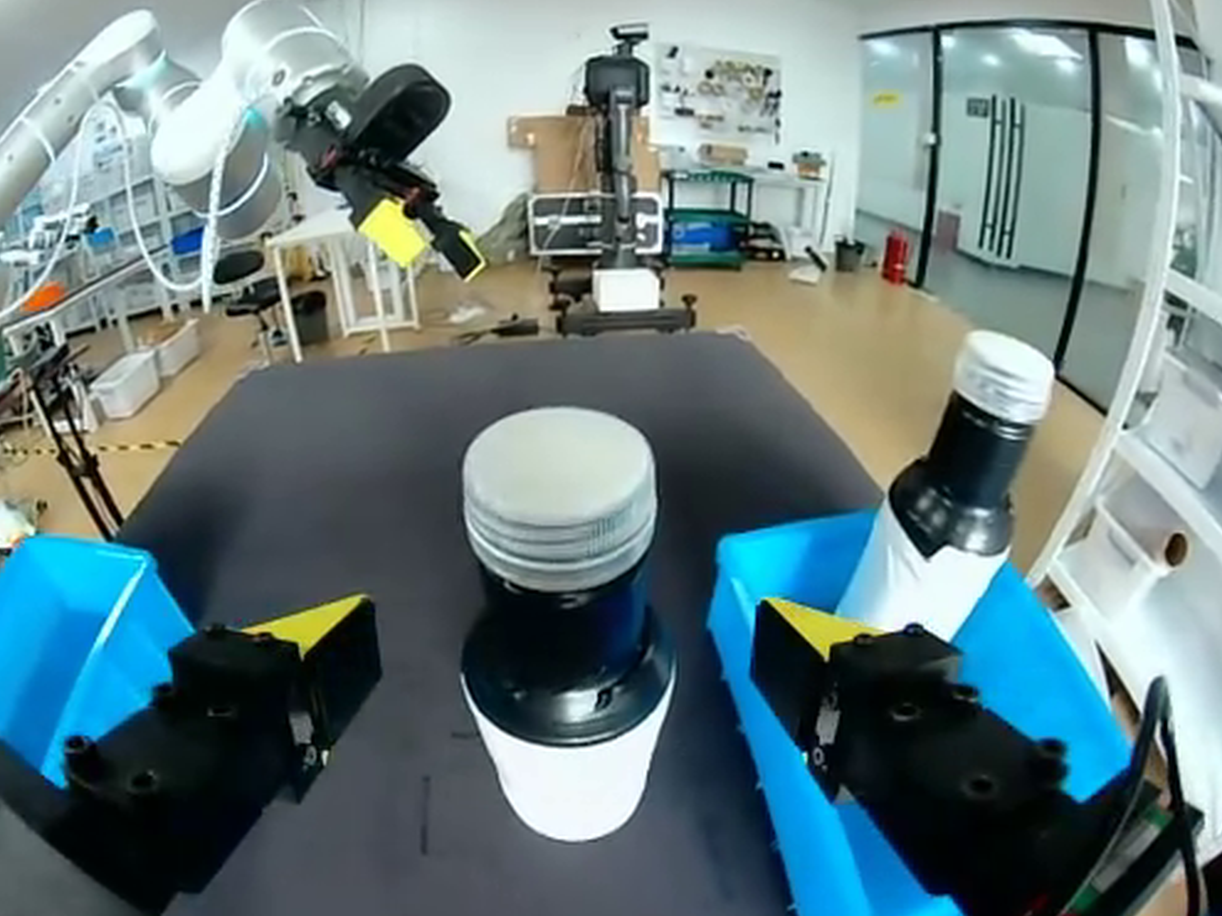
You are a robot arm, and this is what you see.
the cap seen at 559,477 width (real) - 0.037 meters
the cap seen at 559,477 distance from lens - 0.099 meters
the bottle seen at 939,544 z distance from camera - 0.160 meters
